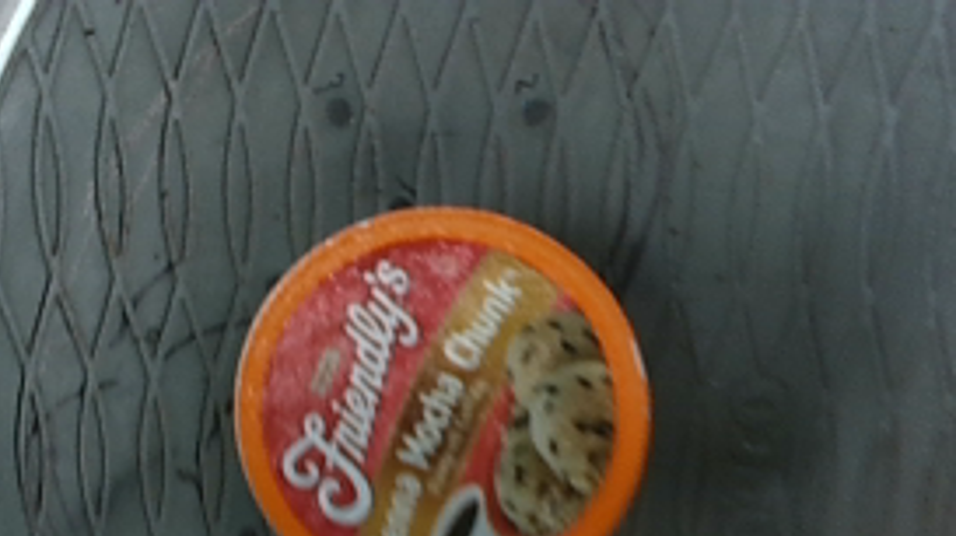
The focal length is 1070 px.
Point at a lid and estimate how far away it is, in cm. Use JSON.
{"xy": [442, 394], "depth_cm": 12.9}
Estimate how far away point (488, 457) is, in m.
0.131
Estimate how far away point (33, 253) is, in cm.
17.3
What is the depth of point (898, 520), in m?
0.176
